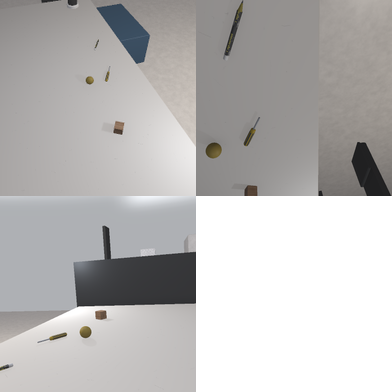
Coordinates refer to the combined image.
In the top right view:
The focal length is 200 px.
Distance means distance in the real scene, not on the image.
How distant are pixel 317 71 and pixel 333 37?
0.832 meters

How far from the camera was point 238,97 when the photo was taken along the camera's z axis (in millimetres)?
430

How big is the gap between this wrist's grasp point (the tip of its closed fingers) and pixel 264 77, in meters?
0.306

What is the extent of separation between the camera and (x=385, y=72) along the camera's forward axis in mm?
1436

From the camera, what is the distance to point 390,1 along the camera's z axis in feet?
3.584

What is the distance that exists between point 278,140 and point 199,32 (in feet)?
1.133

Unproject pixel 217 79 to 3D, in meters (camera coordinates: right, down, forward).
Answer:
(-0.154, -0.037, 0.389)

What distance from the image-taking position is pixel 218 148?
19.66 inches

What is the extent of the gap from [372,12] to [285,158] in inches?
36.94

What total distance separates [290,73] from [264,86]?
6.3cm

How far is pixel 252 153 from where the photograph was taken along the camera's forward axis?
580mm

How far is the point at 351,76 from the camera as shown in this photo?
1401 millimetres

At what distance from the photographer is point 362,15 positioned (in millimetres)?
1117

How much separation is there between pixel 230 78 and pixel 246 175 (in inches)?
15.80

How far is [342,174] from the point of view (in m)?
2.435

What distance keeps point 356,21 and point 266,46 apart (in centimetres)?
93.3

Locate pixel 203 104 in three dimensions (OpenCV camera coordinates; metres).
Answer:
(-0.199, 0.015, 0.426)

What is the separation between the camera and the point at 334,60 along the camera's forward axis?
1.287 m

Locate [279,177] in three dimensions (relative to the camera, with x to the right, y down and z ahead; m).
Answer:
(-0.050, 0.281, 0.706)
